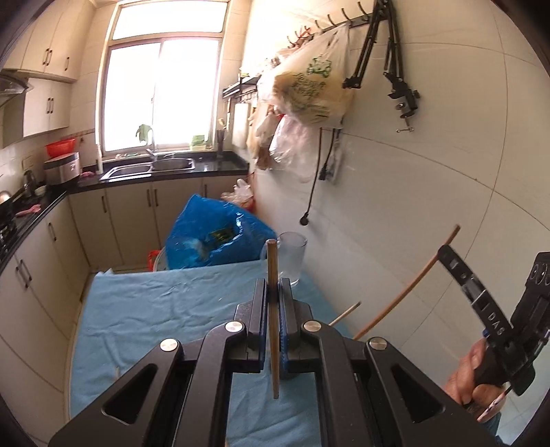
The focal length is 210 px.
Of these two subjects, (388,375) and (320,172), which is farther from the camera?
(320,172)

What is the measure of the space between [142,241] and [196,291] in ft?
3.886

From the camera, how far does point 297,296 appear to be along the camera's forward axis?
59.2 cm

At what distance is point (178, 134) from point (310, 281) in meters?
1.801

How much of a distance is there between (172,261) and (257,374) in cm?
54.8

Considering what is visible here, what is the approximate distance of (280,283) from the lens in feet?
0.387

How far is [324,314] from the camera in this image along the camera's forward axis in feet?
1.765

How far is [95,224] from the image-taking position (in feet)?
3.870

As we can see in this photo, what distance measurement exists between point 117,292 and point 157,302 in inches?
5.71

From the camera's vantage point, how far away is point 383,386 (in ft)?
0.146

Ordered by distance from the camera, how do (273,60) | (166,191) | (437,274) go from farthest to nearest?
1. (166,191)
2. (273,60)
3. (437,274)

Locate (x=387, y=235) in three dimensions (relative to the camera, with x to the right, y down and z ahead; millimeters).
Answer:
(299, 13, 495)

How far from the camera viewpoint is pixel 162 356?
0.059 m

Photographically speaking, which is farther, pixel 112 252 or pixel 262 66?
pixel 112 252

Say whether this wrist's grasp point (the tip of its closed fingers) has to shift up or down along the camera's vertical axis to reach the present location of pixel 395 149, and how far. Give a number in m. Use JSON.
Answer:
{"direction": "up", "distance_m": 0.232}

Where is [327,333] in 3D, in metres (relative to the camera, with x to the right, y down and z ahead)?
(0.022, 0.041, 0.076)

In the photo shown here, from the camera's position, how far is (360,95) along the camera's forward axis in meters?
0.483

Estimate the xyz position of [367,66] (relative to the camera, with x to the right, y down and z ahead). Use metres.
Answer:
(0.267, -0.464, 0.419)

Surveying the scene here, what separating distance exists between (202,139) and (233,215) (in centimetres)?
129.5

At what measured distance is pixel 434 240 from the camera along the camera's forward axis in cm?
36.4

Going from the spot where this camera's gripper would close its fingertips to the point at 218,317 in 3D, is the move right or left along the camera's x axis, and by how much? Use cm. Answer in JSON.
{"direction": "left", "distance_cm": 13.8}

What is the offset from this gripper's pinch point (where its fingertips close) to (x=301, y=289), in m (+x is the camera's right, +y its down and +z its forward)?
(0.087, 0.144, 0.491)

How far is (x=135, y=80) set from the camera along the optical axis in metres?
1.256

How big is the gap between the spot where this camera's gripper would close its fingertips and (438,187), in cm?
42.8

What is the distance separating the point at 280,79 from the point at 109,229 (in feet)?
5.065

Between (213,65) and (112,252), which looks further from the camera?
(213,65)

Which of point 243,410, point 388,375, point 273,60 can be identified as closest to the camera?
point 388,375
